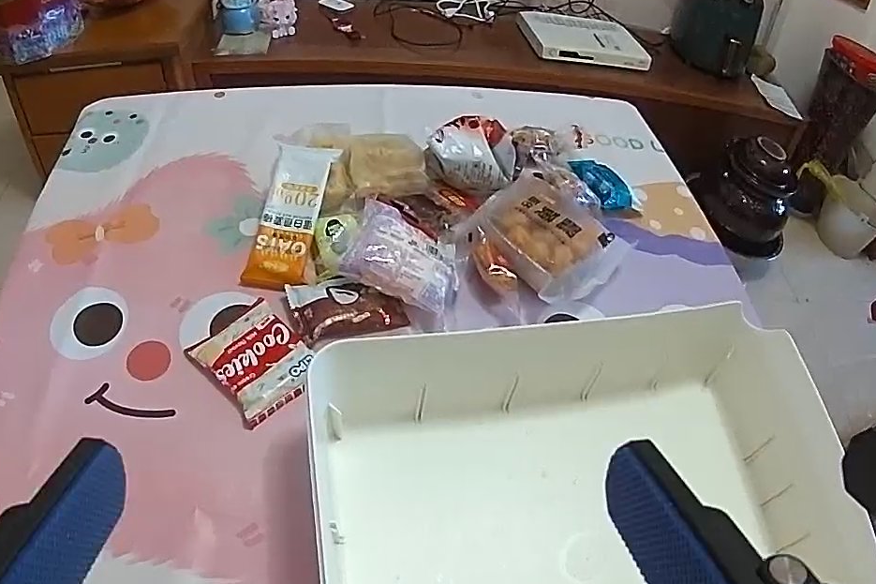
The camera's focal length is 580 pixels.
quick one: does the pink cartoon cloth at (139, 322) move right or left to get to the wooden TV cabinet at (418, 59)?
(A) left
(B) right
B
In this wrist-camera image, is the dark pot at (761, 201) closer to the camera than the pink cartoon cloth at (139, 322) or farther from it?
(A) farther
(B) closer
A
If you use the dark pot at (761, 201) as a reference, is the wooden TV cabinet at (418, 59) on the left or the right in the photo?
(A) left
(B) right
A
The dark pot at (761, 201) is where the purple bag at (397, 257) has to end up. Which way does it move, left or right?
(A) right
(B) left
A
